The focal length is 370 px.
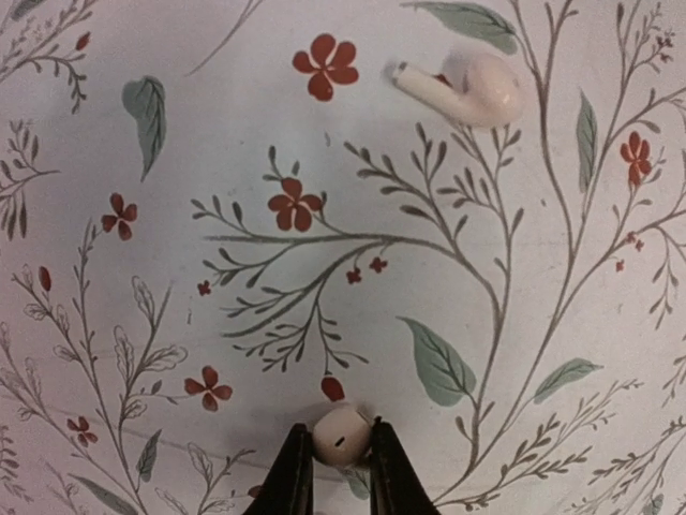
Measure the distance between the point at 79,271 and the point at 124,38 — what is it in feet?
0.229

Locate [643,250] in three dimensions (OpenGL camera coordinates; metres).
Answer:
(0.097, 0.001, -0.089)

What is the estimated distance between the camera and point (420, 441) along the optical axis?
98 mm

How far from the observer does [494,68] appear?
2.86 inches

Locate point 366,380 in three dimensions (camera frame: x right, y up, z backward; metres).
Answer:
(0.007, -0.035, -0.095)

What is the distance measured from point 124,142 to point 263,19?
0.161 feet

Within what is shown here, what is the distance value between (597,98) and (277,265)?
0.337 ft

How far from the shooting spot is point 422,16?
0.261 feet

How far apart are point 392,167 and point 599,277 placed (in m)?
0.070

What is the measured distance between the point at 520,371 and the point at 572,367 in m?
0.020

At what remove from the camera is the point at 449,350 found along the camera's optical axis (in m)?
0.093

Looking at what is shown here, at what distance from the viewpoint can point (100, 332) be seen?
9.4 cm

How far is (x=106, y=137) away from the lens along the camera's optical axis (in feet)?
0.277

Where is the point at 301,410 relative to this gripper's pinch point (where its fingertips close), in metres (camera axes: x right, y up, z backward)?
(-0.011, 0.007, -0.003)

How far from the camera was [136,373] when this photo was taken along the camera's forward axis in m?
0.096

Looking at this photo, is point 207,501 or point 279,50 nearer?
point 279,50

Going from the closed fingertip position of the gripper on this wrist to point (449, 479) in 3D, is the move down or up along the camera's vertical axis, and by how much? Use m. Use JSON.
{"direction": "down", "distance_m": 0.023}

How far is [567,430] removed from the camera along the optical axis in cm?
9.9

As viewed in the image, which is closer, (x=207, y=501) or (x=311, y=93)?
(x=311, y=93)

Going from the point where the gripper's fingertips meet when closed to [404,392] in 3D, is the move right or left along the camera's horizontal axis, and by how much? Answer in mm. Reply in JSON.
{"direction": "right", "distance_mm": 18}

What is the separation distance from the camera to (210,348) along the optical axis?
0.094m

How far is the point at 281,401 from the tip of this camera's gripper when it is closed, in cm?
2.0

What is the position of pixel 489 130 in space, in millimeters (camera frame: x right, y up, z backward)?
(38, 31, -84)

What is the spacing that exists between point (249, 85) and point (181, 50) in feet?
0.075
